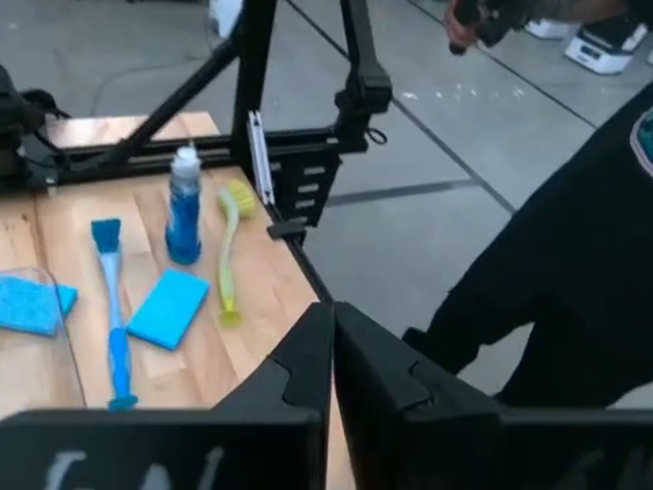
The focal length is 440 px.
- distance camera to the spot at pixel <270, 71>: 2.997 meters.
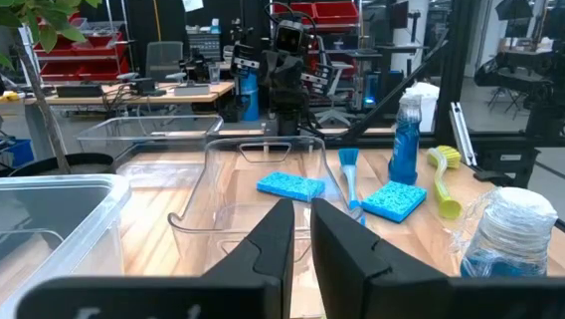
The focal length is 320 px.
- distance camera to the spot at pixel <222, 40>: 4.609 meters.
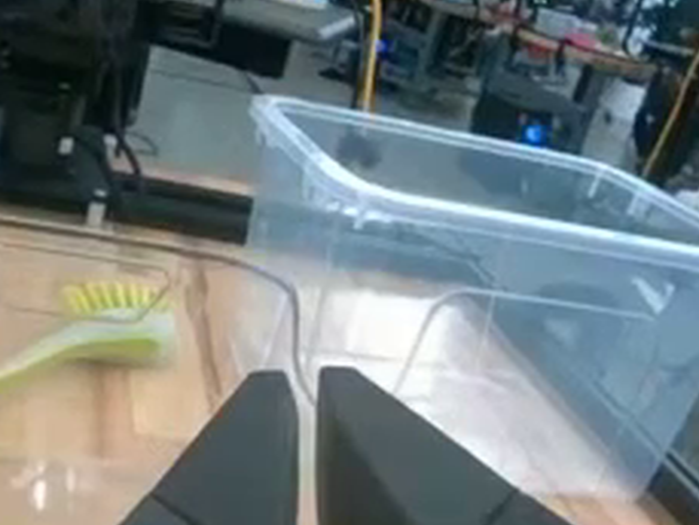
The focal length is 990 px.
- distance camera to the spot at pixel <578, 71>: 5.392 meters.
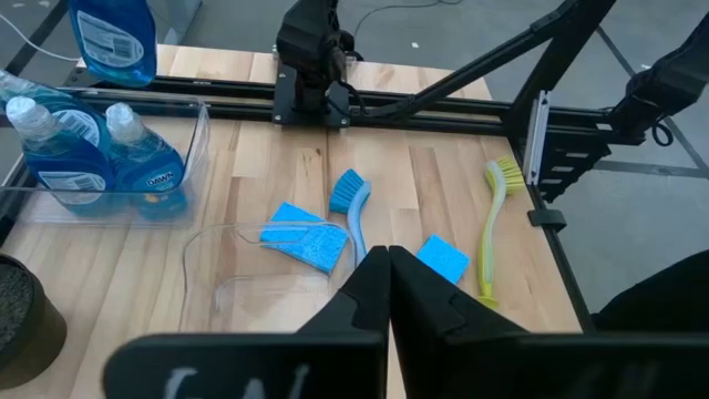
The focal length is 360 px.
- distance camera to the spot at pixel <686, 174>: 1.975 meters.
